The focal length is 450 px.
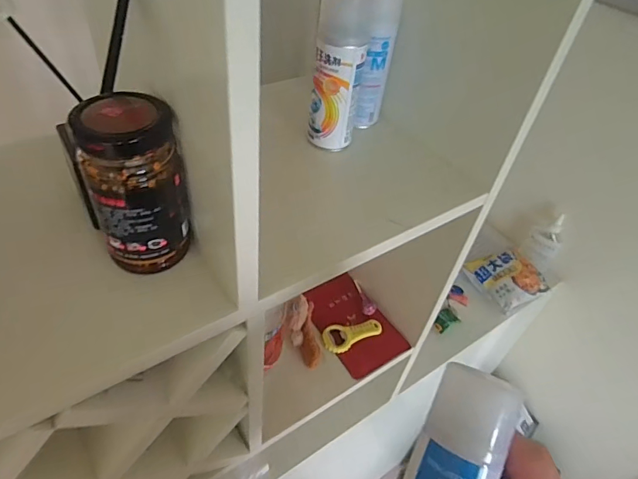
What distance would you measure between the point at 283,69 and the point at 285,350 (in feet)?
1.312

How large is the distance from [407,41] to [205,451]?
0.508m

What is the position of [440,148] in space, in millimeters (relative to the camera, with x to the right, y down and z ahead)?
(142, -107, 524)

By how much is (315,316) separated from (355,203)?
0.234 meters

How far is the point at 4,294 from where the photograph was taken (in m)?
0.403

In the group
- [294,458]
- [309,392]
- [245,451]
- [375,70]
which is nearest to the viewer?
[375,70]

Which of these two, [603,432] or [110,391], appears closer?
[110,391]

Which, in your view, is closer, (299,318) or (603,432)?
(299,318)

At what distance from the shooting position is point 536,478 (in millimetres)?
288

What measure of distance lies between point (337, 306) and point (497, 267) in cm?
48.9

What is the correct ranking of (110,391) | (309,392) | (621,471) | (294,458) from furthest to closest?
(621,471), (294,458), (309,392), (110,391)

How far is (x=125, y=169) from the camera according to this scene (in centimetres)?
29.2

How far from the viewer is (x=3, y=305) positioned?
40.1 cm

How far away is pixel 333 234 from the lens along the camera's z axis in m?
0.591

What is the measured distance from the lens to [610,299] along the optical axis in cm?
112.1

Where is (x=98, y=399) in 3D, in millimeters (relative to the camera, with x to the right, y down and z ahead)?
(-165, 119, 330)

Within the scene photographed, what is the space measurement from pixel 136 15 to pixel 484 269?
92.9 cm

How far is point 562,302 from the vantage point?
3.930 ft

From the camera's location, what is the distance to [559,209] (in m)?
1.043

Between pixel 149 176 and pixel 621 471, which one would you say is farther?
pixel 621 471

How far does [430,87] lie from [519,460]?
383mm

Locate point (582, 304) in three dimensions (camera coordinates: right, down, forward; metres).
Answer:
(0.678, 0.167, 1.175)

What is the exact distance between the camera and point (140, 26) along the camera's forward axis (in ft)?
1.030
